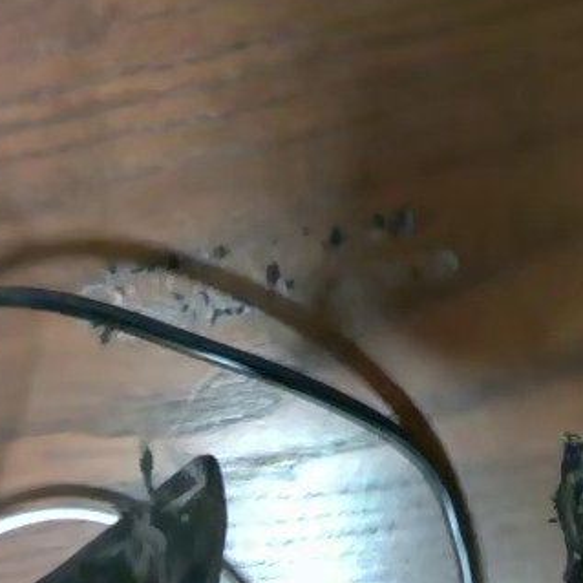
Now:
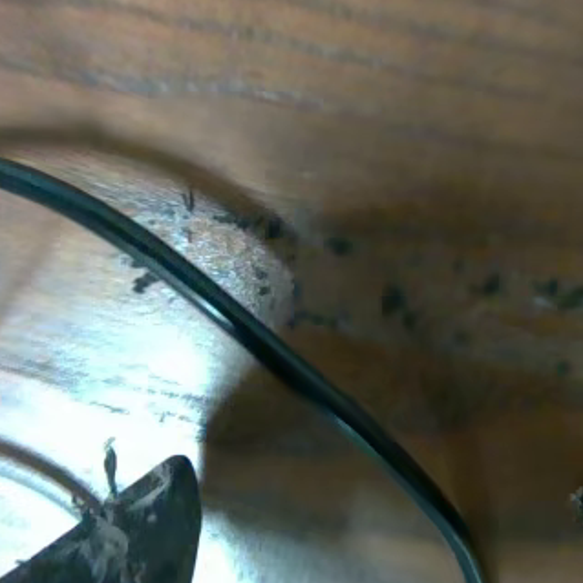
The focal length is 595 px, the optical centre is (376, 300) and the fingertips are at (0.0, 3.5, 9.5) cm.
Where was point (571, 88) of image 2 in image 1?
[326, 76]
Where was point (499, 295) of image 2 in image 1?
[344, 241]
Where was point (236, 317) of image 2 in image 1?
[174, 335]
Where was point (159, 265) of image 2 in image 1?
[111, 320]
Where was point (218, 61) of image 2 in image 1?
[89, 165]
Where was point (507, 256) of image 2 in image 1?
[337, 212]
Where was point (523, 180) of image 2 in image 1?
[324, 153]
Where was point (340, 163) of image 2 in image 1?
[198, 198]
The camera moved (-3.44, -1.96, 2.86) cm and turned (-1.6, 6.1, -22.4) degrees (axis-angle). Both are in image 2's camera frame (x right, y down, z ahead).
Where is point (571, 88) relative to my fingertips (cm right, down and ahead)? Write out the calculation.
Match in image 1: (326, 76)
Lens distortion: small
Corrected for the turn = (326, 76) rotated by (1.6, -6.1, 22.4) degrees = (357, 41)
Disparity in x = 357 - 571 = -214 px
Pixels from centre = 357 - 376 = -19 px
Depth = (focal length * move right - pixels from centre * move ahead) / disparity = (595 * (-3.44) - (-19) * 2.86) / (-214) = (-2046.8 - (-54.34)) / (-214) = -1992.46 / (-214) = 9.3 cm
Right of the camera = (x - centre x) * depth / focal length = (571 - 376) * 9.3 / 595 = 3.0 cm
Down from the camera = (y - centre y) * depth / focal length = (88 - 300) * 9.3 / 595 = -3.3 cm
Offset = (right, down, depth) - fingertips = (3.0, -3.3, 9.3) - (0.0, 3.5, 9.5) = (3.0, -6.8, -0.2) cm
Between the fingers? no
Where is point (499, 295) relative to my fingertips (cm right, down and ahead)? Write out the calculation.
Match in image 1: (344, 241)
Lens distortion: small
Corrected for the turn = (344, 241) rotated by (1.6, -6.1, 22.4) degrees = (310, 204)
Disparity in x = 310 - 499 = -189 px
Pixels from centre = 310 - 376 = -66 px
Depth = (focal length * move right - pixels from centre * move ahead) / disparity = (595 * (-3.44) - (-66) * 2.86) / (-189) = (-2046.8 - (-188.76)) / (-189) = -1858.04 / (-189) = 9.8 cm
Right of the camera = (x - centre x) * depth / focal length = (499 - 376) * 9.8 / 595 = 2.0 cm
Down from the camera = (y - centre y) * depth / focal length = (295 - 300) * 9.8 / 595 = -0.1 cm
Offset = (right, down, depth) - fingertips = (2.0, -0.1, 9.8) - (0.0, 3.5, 9.5) = (2.0, -3.6, 0.3) cm
Between the fingers? no
